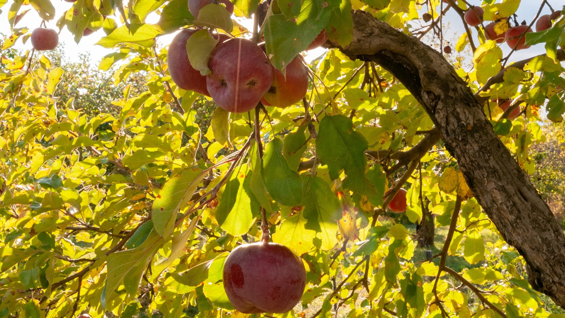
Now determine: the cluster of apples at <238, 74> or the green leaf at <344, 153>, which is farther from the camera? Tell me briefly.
the green leaf
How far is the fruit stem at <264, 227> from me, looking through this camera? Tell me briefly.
Looks like 47 cm.
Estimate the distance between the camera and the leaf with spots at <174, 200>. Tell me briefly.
43 cm from the camera.
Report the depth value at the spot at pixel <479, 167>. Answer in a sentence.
The depth is 51 cm.
